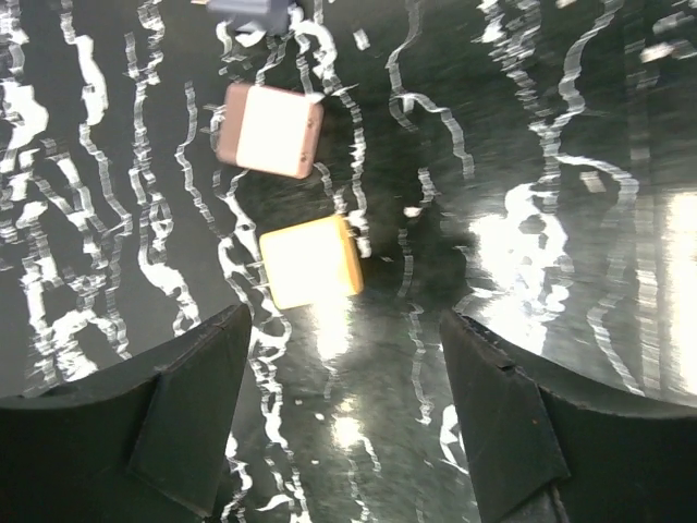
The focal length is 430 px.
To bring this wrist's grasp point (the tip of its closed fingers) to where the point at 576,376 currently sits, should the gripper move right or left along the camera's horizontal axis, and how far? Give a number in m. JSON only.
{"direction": "right", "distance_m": 0.049}

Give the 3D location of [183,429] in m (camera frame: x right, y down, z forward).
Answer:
(-0.036, 0.036, 0.092)

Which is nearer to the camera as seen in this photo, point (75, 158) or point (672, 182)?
point (672, 182)

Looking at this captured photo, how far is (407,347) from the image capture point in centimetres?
24.1

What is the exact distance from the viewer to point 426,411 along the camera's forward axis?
24.3 centimetres

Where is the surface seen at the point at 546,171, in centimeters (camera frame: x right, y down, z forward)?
(10.1, -4.8, 21.7)

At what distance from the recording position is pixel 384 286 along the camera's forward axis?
23.9 centimetres

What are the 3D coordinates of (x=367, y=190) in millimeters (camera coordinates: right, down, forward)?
(10, -42, 235)

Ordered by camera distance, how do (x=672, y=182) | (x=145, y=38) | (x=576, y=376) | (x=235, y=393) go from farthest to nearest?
(x=145, y=38), (x=672, y=182), (x=235, y=393), (x=576, y=376)

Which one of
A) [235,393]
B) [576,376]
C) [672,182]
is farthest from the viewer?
[672,182]

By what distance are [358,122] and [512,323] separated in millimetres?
137

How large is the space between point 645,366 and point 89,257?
0.332 meters

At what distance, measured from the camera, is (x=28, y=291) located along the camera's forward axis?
284 mm

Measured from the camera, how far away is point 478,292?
23.0 cm

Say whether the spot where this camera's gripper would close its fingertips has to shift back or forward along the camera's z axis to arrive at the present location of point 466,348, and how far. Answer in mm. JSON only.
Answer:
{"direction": "back", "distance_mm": 30}

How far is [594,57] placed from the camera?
0.680 ft

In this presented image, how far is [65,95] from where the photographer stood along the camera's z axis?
0.862ft

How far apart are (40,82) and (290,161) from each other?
183 mm

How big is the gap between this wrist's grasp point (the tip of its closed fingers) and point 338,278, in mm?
68

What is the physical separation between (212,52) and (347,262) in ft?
0.479

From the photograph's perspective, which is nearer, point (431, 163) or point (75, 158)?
point (431, 163)

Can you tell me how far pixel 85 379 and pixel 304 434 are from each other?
19.7cm

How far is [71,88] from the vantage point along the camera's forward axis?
0.262 meters

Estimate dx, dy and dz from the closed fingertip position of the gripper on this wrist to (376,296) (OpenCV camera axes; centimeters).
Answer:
(1.7, -0.2, 9.2)

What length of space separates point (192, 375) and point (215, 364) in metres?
0.016

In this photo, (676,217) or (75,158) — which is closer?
(676,217)

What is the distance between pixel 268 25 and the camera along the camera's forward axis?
221 mm
